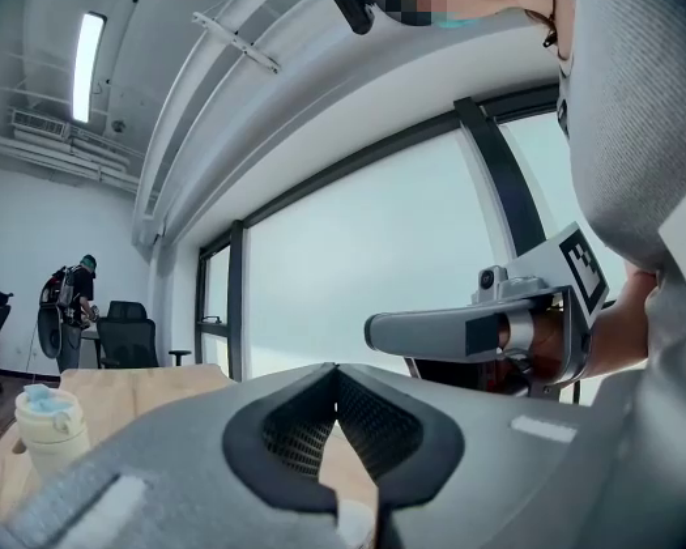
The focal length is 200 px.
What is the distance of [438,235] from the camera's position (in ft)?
2.352

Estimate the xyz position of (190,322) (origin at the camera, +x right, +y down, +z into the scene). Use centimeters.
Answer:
(-166.5, 53.7, 178.8)

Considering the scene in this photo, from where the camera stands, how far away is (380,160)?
890mm

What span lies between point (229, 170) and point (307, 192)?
58.1cm

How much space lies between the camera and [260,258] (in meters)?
1.346

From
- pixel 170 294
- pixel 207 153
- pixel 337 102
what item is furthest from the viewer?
pixel 170 294

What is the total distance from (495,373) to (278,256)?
1235 millimetres

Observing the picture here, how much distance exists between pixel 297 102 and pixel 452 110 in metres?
0.712

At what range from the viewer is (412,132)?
74.8 centimetres

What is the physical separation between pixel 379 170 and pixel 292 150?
43.9cm

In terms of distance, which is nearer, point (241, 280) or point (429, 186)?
point (429, 186)

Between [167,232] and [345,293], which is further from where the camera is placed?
[167,232]

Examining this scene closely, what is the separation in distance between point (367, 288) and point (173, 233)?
2706 millimetres

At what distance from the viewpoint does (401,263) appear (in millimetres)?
788

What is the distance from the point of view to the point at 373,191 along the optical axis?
89.8cm

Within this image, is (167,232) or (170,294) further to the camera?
(167,232)

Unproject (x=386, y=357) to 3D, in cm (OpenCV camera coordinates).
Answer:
(17.9, 34.3, 77.3)

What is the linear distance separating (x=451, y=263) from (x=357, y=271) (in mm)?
400

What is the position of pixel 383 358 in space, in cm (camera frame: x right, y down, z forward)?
(17.0, 35.1, 77.9)

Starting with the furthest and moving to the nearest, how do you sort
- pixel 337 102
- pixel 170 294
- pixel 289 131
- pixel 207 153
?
pixel 170 294
pixel 207 153
pixel 289 131
pixel 337 102

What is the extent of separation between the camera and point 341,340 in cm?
90.0

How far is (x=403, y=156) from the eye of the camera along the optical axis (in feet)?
2.717

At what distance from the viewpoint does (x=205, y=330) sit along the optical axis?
67.91 inches
